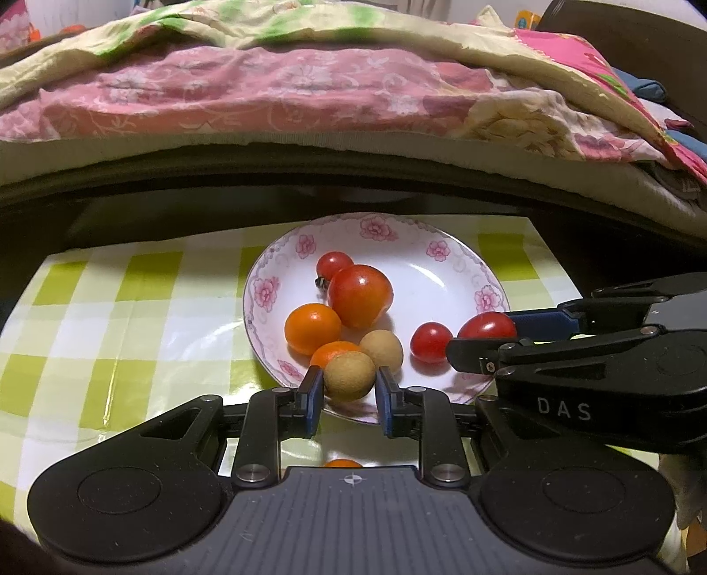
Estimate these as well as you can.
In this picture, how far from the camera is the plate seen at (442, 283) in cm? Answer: 25.8 cm
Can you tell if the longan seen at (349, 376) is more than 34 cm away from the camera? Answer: no
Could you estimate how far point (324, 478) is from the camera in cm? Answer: 6.0 cm
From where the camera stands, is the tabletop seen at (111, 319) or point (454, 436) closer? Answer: point (454, 436)
